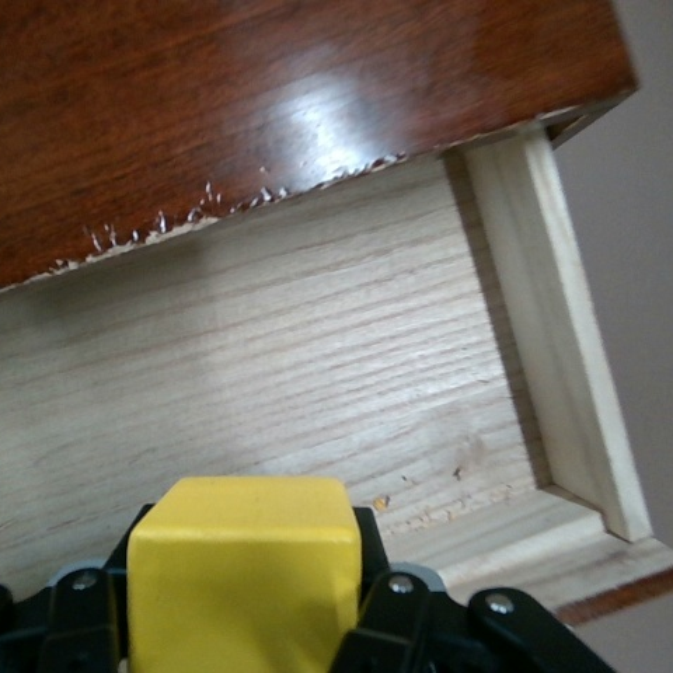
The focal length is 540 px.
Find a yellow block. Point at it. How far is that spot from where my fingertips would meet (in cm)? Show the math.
Where the fingertips would meet: pixel (260, 536), depth ≈ 16.4 cm
Yellow block: pixel (244, 564), depth ≈ 11.4 cm
Forward = object depth - fingertip depth = 11.4 - 16.4 = -5.0 cm
Right of the fingertips ≈ 0.0 cm
Down from the fingertips ≈ -1.2 cm
Straight-line distance = sqrt(forward^2 + right^2 + down^2) = sqrt((-5.0)^2 + 0.0^2 + (-1.2)^2) = 5.1 cm
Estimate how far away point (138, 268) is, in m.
0.242
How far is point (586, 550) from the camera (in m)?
0.216
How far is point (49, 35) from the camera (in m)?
0.156
